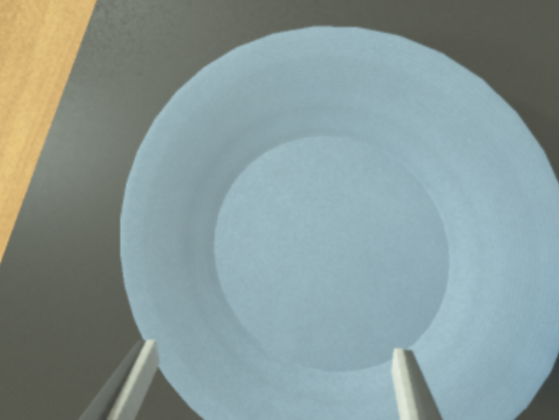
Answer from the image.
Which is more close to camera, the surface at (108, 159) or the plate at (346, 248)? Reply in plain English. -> The nearer to the camera, of the surface at (108, 159) and the plate at (346, 248), is the plate at (346, 248).
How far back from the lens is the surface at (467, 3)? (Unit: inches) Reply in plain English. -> Measured from the camera, the surface at (467, 3) is 6 inches away.
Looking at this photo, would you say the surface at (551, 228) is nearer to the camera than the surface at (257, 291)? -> yes
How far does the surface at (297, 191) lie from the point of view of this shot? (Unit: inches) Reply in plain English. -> The photo places the surface at (297, 191) at a depth of 7 inches.
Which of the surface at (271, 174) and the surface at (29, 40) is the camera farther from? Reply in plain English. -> In this photo, of the surface at (271, 174) and the surface at (29, 40), the more distant one is the surface at (29, 40).
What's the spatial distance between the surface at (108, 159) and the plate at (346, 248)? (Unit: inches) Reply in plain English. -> The 3D distance between the surface at (108, 159) and the plate at (346, 248) comes to 5 inches.
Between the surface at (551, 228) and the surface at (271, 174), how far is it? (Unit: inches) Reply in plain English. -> The distance separating the surface at (271, 174) and the surface at (551, 228) is roughly 4 inches.
